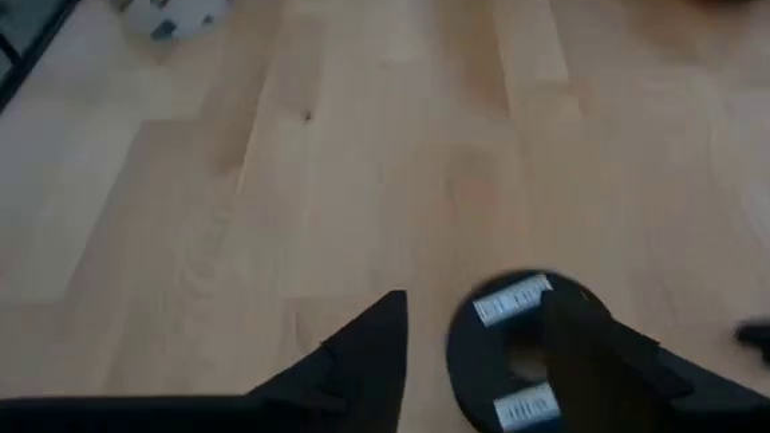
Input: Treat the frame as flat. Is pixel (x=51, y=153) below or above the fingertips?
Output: above
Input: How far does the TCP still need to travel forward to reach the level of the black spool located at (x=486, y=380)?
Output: 4.0 centimetres
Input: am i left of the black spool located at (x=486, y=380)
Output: yes
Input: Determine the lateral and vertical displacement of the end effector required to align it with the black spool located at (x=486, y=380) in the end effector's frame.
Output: right by 1.0 centimetres, down by 5.4 centimetres
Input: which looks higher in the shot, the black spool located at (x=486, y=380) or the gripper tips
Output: the gripper tips
